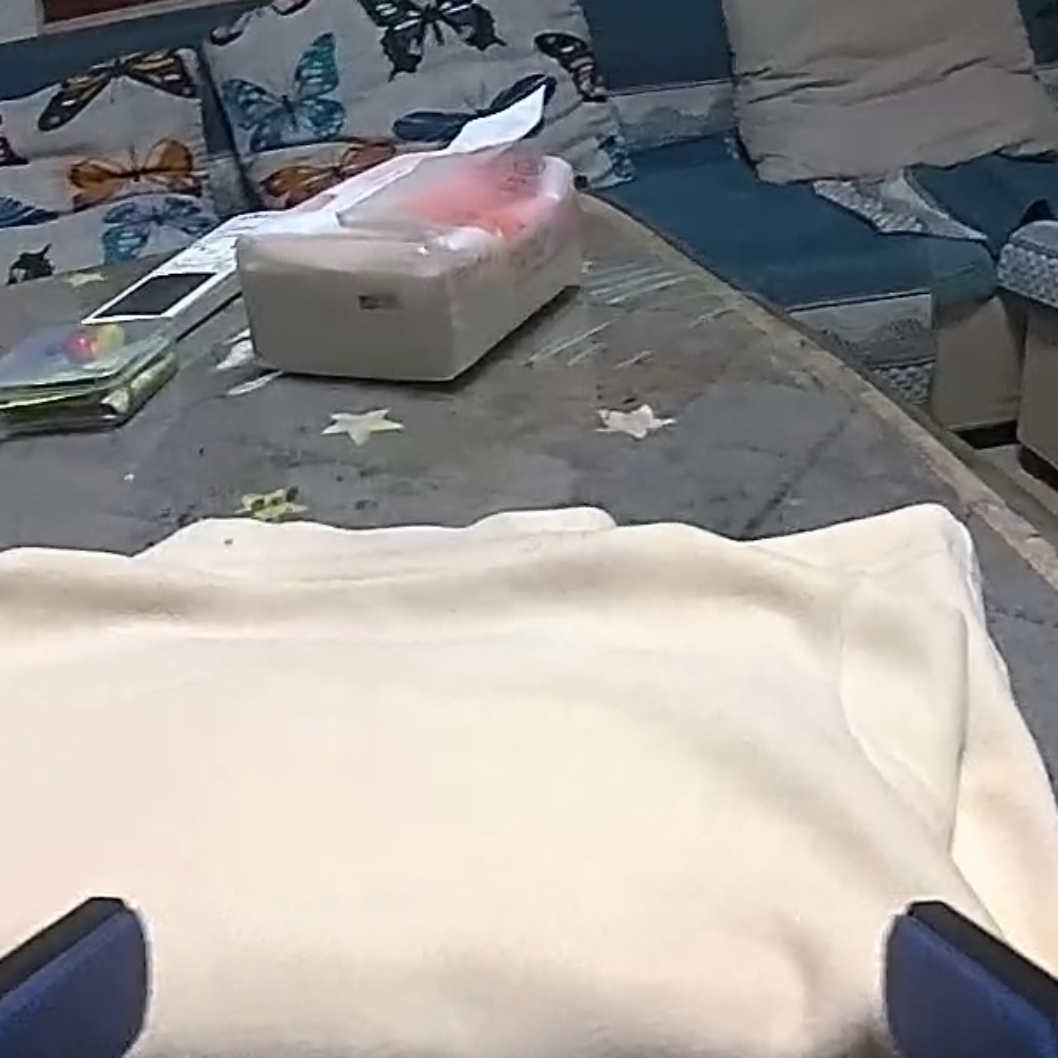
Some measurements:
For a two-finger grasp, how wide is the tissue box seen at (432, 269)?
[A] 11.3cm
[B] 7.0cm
B
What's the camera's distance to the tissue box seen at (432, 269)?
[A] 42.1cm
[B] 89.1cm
A
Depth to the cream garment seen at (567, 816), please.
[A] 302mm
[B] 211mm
B
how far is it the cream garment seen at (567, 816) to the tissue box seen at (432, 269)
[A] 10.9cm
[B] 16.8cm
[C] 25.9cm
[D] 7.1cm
C
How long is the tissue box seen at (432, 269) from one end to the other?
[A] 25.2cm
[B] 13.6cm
B
